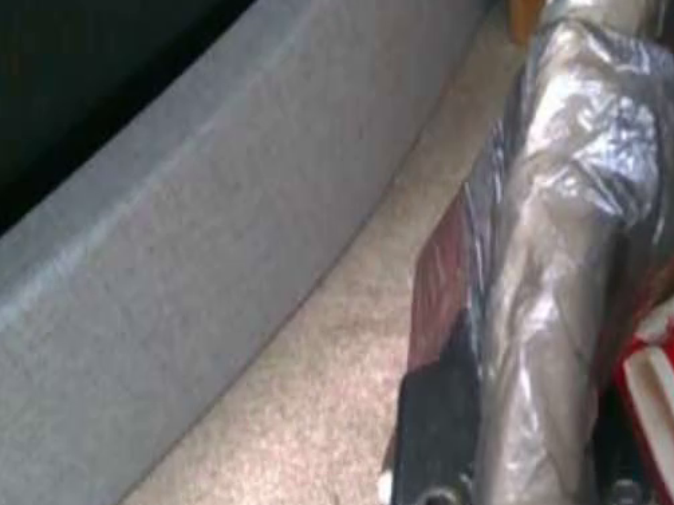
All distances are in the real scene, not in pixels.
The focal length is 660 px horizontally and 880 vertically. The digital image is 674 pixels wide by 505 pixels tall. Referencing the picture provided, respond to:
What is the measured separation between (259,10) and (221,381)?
20.1 cm

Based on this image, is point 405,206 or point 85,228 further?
point 405,206

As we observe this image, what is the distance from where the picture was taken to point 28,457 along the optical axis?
0.426 meters

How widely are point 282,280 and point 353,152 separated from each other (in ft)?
0.300

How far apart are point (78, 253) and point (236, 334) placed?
131 mm

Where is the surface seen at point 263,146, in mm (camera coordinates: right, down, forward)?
(-46, -52, 451)

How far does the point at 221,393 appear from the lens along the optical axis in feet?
1.666

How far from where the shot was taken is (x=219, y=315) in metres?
0.478

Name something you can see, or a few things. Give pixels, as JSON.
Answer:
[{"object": "trash bin", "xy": [602, 137]}]

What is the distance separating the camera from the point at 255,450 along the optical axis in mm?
481

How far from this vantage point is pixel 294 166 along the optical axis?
47.6 cm

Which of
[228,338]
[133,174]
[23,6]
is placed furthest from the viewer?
[228,338]

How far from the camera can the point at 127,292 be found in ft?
1.391

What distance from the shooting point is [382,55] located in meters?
0.507

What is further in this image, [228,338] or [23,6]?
[228,338]

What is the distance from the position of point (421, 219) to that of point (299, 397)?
0.491 ft

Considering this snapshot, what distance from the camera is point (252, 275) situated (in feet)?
1.594

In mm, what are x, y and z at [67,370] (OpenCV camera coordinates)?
(-159, 54, 418)
